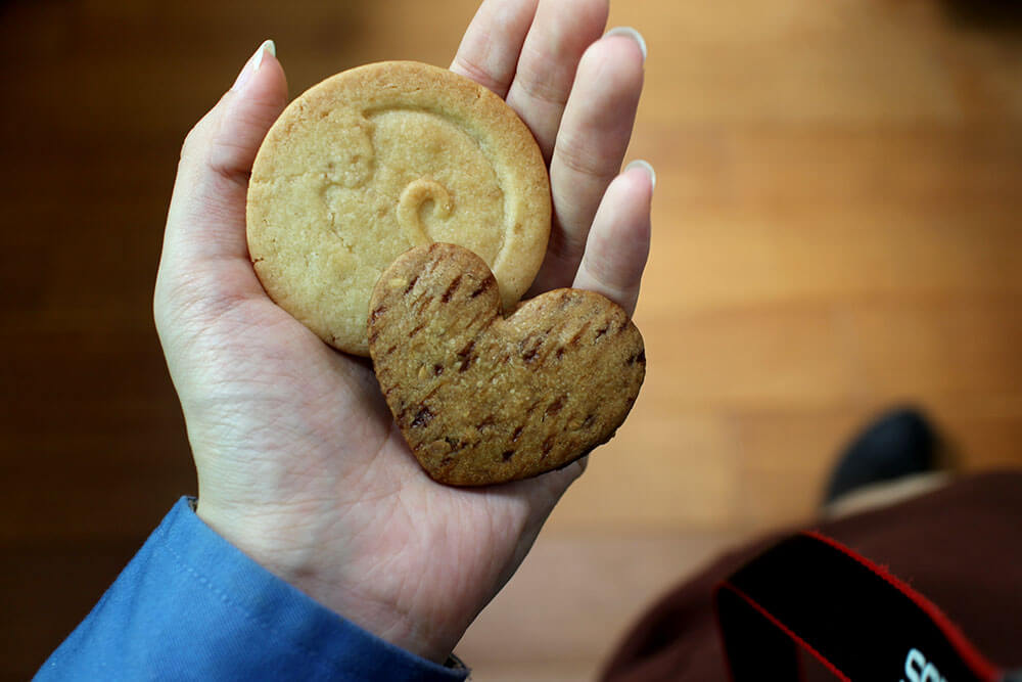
required jaw opening for the pale golden cookie seen at <390, 190> - 7.2 centimetres.
width of the heart-shaped cookie seen at <498, 368> - 6.2 centimetres.
distance from the heart-shaped cookie seen at <498, 368> to the pale golden cookie seen at <390, 190> - 5.2 centimetres.
the heart-shaped cookie seen at <498, 368> depth (from camera) - 23.7 centimetres.
